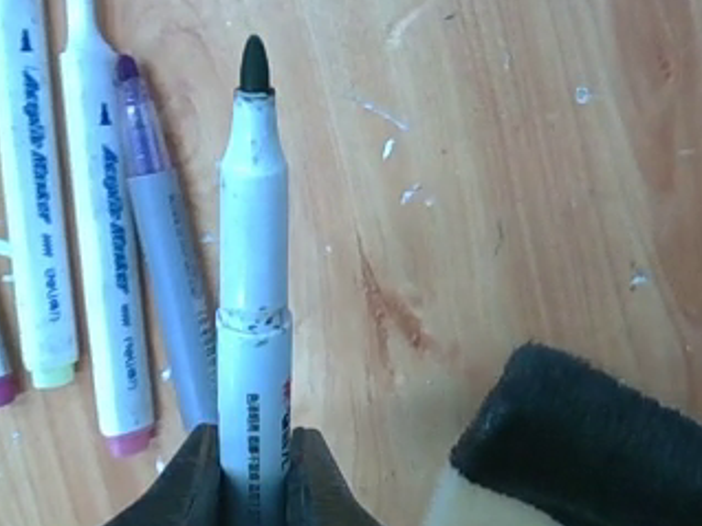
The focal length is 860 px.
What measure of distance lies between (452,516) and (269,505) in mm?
86

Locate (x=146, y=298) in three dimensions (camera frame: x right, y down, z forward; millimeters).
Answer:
(-48, 8, 199)

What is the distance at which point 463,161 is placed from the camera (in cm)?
18.4

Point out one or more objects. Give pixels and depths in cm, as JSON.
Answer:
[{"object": "uncapped white marker", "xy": [254, 234], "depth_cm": 10.1}]

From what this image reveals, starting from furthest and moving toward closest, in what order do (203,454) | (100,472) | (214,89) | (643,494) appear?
1. (100,472)
2. (214,89)
3. (643,494)
4. (203,454)

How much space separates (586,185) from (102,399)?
0.118 meters

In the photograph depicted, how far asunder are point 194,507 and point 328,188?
3.93 inches

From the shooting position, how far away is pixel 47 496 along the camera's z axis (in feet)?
0.704

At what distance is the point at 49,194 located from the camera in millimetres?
193

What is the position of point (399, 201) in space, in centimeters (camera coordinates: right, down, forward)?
(1.0, -1.3, 18.7)

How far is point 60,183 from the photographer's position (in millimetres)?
197

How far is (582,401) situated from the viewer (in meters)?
0.173

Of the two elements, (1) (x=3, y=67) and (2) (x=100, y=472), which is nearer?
(1) (x=3, y=67)

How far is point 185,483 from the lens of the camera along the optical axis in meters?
0.110

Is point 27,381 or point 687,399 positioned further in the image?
point 27,381

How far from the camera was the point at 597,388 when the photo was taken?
0.176 m

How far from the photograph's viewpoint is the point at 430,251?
0.616 feet

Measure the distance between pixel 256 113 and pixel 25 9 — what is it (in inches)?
4.53
